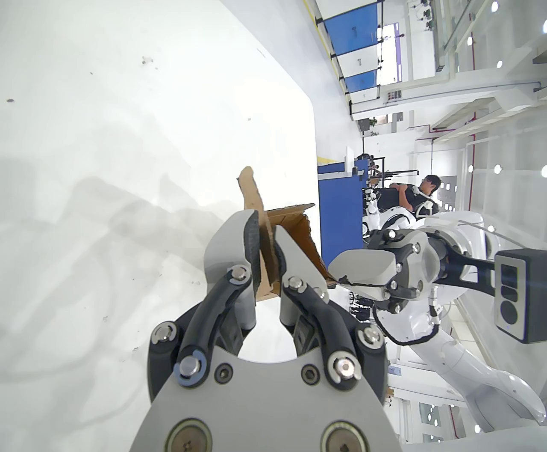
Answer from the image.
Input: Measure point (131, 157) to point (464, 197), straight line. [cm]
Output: Estimated: 809.2cm.
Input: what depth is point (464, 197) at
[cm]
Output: Looks like 562.7cm.
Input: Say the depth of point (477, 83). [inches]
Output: Its depth is about 150.3in.
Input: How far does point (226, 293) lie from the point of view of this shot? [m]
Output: 0.084m, roughly.
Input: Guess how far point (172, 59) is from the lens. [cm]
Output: Roughly 19.7cm from the viewpoint.
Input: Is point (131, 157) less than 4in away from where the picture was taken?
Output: No.
